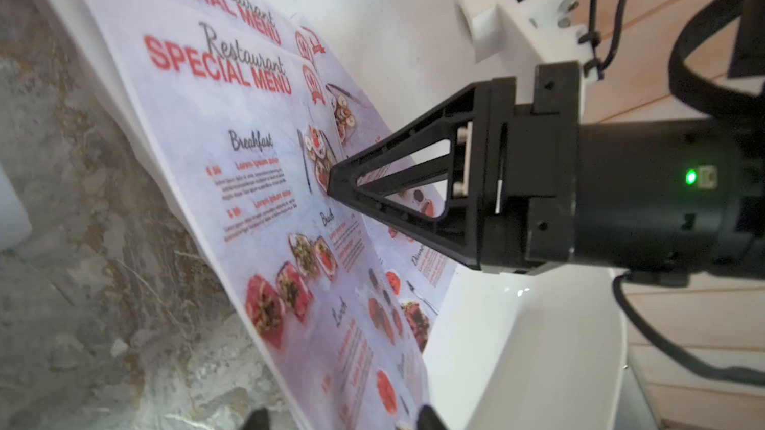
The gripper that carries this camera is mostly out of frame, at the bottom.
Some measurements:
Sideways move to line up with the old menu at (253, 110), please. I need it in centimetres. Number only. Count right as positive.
-3.5
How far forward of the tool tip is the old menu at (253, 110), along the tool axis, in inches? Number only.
3.0
